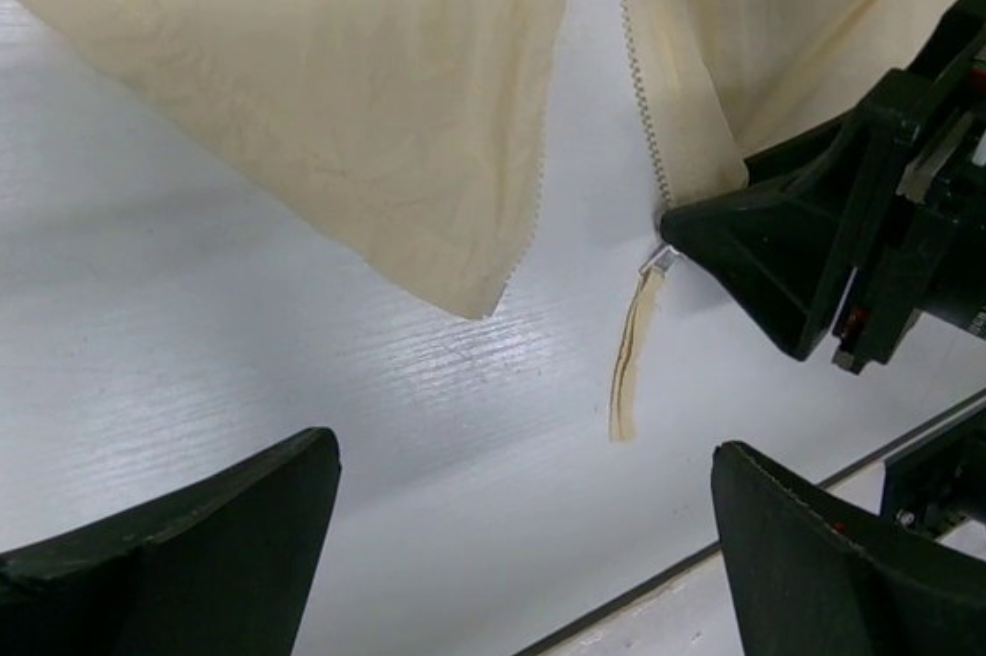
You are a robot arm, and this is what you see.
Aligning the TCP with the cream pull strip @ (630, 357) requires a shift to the right.
